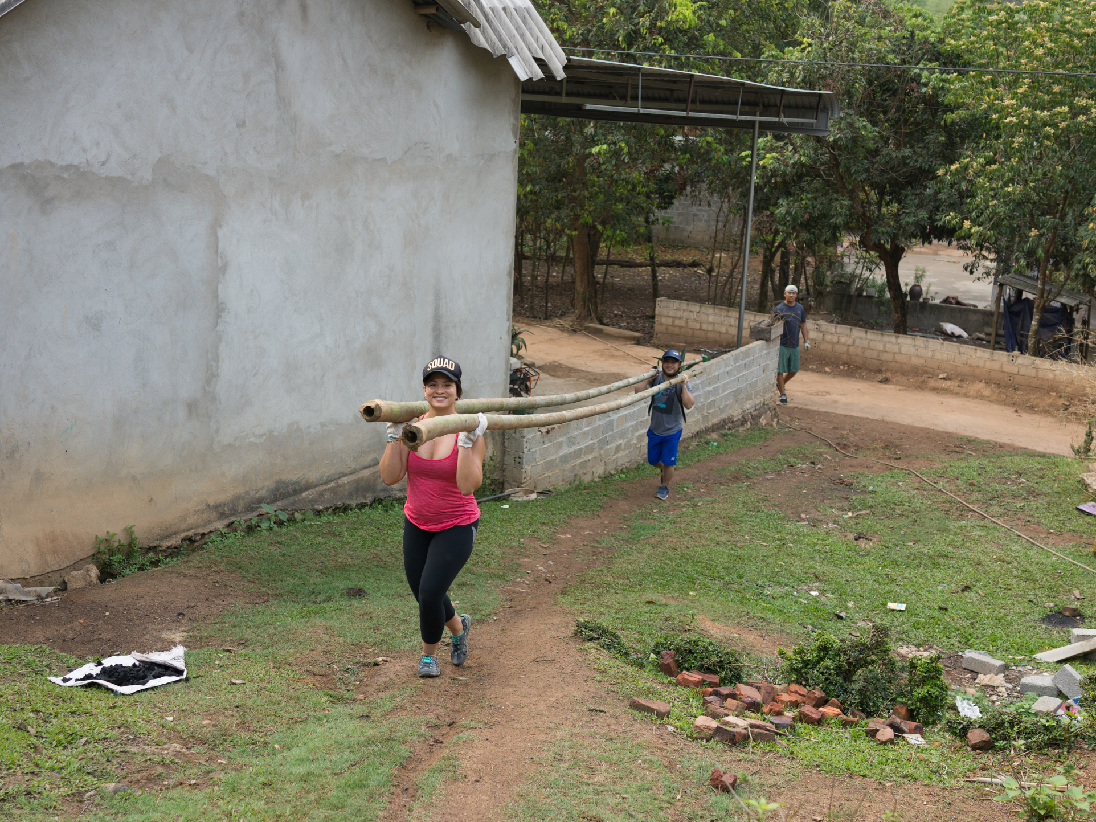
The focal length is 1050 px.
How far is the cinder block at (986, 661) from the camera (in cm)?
741.8
